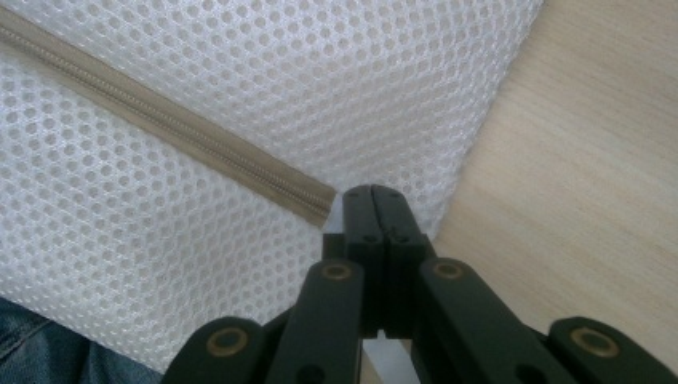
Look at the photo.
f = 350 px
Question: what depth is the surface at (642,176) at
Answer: 0.099 m

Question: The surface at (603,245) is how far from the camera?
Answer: 0.101 m

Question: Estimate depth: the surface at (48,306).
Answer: 0.109 m

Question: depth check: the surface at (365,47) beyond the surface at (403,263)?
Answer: yep

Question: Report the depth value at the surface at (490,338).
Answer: 0.047 m

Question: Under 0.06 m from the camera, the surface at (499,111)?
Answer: nope

